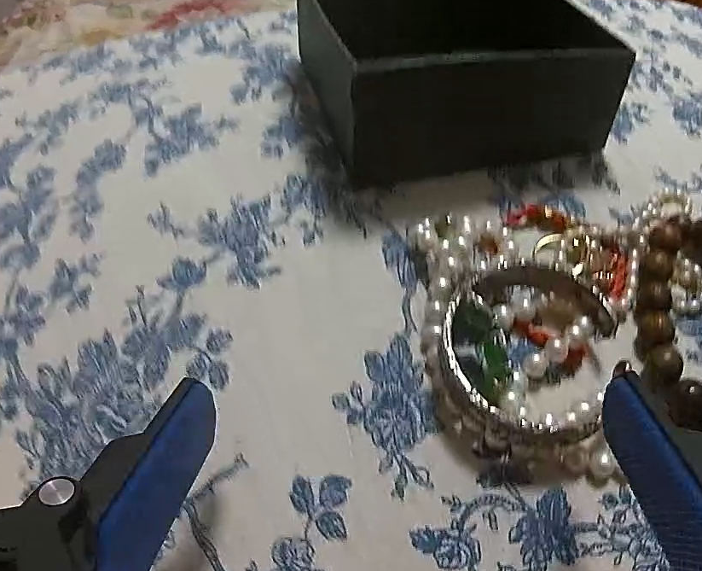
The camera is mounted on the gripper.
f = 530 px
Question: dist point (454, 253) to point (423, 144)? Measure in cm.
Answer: 4.8 centimetres

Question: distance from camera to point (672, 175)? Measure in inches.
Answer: 8.6 inches

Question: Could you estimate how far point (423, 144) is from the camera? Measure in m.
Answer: 0.198 metres

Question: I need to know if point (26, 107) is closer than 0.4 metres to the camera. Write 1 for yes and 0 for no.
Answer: 1

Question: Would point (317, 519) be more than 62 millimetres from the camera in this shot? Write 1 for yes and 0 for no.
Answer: 1

